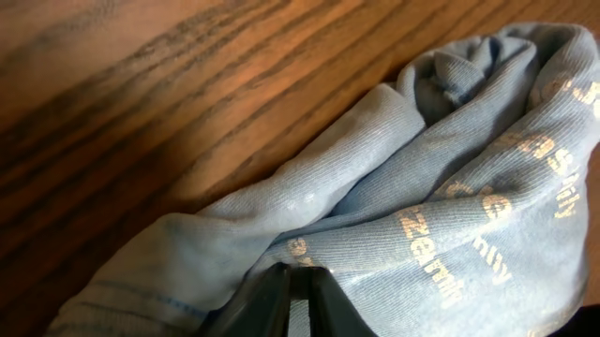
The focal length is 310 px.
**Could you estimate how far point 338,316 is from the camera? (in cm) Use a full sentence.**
The distance from the camera to point 338,316 is 6.1 centimeters.

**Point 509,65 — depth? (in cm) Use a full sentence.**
Along the camera's viewing axis, point 509,65 is 11.1 centimeters out.

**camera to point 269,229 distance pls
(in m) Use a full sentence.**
Relative to the camera, point 269,229 sits at a depth of 0.088 meters.

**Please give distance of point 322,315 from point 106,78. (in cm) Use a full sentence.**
From point 322,315 to point 106,78 it is 7.7 centimeters.

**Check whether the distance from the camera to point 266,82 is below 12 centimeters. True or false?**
True.

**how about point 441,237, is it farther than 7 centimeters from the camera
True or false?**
True.

